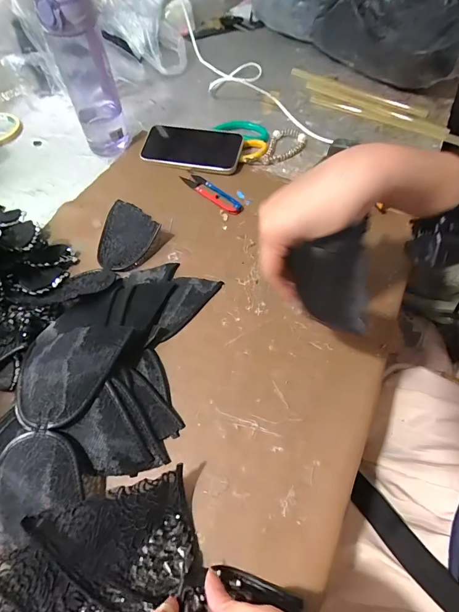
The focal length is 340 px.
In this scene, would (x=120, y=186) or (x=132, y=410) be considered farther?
(x=120, y=186)

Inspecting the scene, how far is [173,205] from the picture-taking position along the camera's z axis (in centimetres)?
50.4

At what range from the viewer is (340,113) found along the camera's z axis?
609 mm

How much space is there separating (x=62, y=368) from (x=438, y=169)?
0.36 metres

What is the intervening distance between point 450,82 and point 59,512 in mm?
853

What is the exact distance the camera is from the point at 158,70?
678 millimetres

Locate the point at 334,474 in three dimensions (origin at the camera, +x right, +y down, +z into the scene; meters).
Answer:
(0.094, 0.152, 0.310)

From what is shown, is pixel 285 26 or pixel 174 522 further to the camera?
pixel 285 26

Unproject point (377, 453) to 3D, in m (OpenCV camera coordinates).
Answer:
(0.188, 0.187, 0.437)

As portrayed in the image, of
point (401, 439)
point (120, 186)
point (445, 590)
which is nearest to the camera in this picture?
point (445, 590)

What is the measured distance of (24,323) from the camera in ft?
1.21

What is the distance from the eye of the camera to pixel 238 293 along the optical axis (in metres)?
0.42

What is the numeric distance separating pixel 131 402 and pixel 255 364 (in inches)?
5.25

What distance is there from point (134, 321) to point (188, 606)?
0.809 feet

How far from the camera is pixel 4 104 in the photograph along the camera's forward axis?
66.4 cm

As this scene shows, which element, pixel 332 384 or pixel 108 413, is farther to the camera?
pixel 332 384

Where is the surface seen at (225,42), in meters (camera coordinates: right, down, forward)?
(-0.009, -0.580, 0.759)

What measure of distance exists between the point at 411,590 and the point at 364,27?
0.83m

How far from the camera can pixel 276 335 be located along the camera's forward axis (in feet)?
1.27

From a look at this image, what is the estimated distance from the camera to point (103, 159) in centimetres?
56.9

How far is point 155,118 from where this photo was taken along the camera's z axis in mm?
622

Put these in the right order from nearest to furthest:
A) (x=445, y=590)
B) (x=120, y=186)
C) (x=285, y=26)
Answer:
(x=445, y=590), (x=120, y=186), (x=285, y=26)

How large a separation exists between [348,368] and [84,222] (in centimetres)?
39.7
